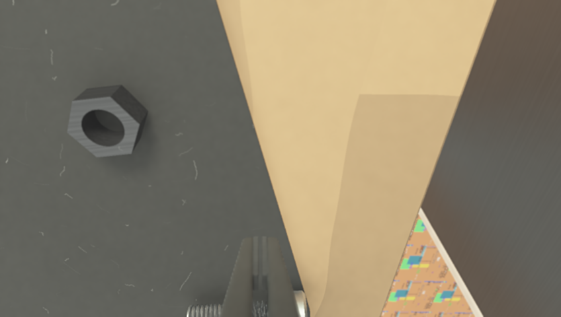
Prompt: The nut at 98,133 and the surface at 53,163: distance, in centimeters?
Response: Roughly 3.4 cm in a straight line.

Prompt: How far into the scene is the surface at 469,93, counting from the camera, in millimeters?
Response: I'd estimate 476 mm.

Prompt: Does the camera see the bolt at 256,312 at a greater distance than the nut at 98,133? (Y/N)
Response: Y

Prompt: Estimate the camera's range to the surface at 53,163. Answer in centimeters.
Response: Approximately 16.9 cm.

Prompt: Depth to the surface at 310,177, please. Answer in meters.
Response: I'd say 0.182 m.

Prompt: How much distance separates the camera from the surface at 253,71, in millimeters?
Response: Depth: 152 mm.

